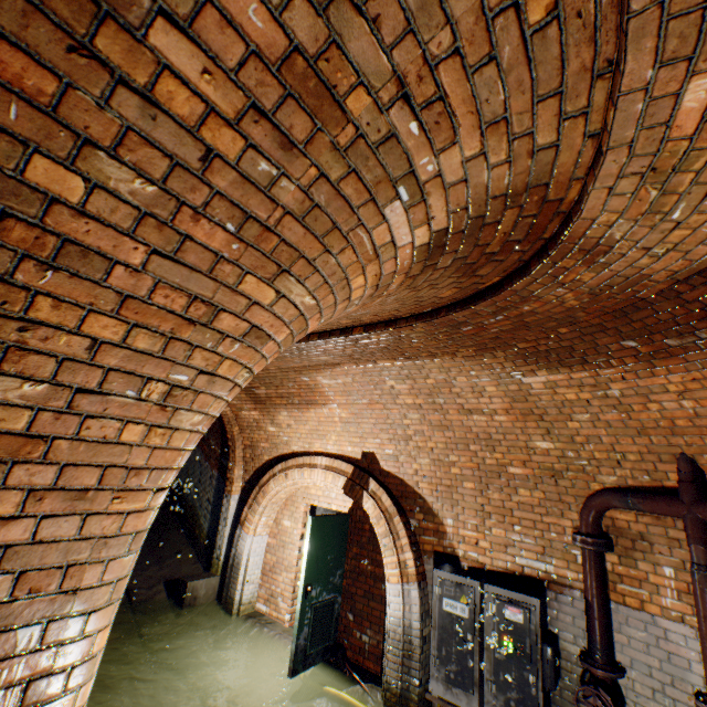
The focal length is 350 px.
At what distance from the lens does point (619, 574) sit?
12.3 feet

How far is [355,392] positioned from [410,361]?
137 cm

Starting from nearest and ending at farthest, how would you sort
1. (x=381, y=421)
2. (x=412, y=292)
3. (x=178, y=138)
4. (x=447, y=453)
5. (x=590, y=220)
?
(x=178, y=138), (x=590, y=220), (x=412, y=292), (x=447, y=453), (x=381, y=421)

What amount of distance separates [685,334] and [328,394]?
4476mm

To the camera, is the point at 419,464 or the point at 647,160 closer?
the point at 647,160

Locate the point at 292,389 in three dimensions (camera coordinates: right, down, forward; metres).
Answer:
(-1.10, 0.64, 6.32)

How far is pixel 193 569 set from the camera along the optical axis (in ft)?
25.3

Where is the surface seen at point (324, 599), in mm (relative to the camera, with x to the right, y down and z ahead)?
(-465, 3906, 5617)

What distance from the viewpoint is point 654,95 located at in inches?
45.5

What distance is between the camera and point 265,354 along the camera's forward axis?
178 cm

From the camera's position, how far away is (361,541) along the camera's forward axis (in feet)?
19.8

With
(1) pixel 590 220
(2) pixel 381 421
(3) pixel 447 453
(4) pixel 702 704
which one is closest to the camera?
(1) pixel 590 220

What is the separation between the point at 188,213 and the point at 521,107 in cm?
124

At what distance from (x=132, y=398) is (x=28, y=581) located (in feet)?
2.26

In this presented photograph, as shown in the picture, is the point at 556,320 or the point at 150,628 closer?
the point at 556,320

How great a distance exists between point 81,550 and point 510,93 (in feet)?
7.51

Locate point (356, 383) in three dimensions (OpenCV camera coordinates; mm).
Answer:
(42, 467, 5430)

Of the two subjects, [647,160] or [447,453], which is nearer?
[647,160]

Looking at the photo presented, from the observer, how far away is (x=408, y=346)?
3869 millimetres

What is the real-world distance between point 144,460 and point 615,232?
2.46 m

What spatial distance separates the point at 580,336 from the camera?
10.4ft

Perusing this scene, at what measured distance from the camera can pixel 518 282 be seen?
7.72 ft

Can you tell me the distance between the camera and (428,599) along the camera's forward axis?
5000 millimetres
